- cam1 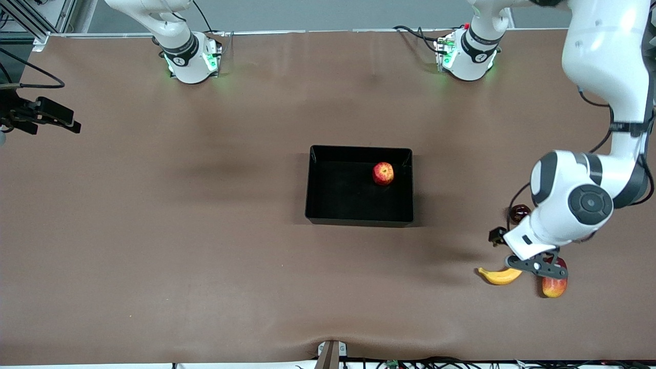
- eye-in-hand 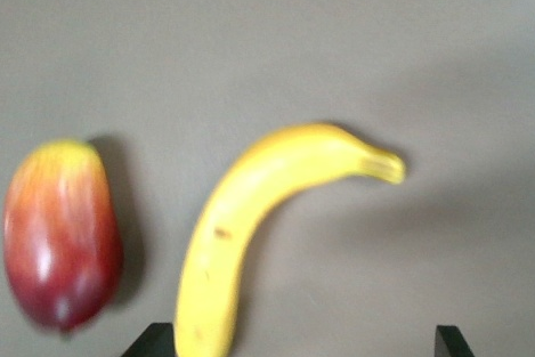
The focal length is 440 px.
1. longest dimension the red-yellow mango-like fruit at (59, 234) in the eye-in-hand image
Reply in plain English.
Estimated 112 millimetres.
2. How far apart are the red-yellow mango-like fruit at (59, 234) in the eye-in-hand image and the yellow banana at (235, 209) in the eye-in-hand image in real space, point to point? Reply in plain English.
Roughly 104 millimetres in a straight line.
